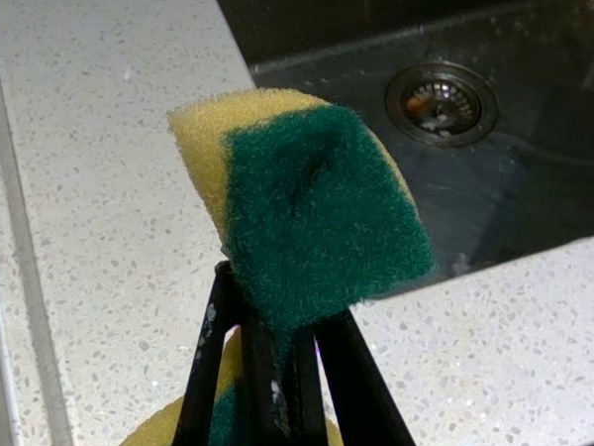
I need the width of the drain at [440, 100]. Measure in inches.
4.7 in
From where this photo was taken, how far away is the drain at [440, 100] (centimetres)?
69.5 cm
